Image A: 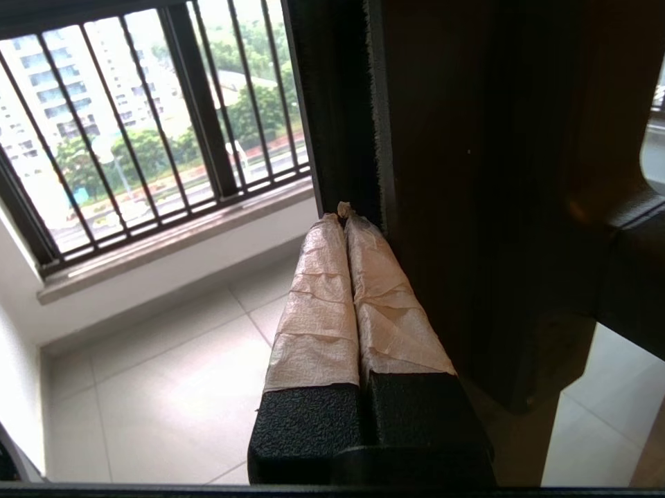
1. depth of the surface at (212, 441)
1.29 m
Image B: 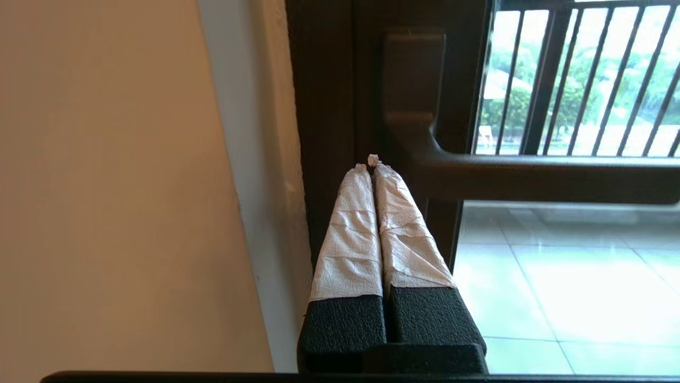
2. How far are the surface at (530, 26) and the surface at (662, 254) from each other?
1.25 m
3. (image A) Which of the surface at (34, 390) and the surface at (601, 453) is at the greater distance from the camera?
the surface at (34, 390)
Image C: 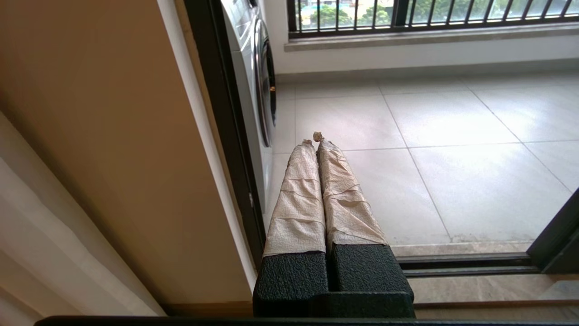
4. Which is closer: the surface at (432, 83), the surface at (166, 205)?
the surface at (166, 205)
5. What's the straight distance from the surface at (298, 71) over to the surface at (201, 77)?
1.76 m
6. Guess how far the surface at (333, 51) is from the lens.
2.04 m
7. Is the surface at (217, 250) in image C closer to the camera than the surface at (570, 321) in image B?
yes
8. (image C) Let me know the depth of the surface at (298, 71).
2.15 m
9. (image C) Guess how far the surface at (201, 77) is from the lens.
0.49 m
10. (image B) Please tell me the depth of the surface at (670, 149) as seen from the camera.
1.78 m
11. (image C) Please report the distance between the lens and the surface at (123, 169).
0.53 m
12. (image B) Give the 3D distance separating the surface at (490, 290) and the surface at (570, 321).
0.31 m
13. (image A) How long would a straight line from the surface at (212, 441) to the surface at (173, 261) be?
0.76 m
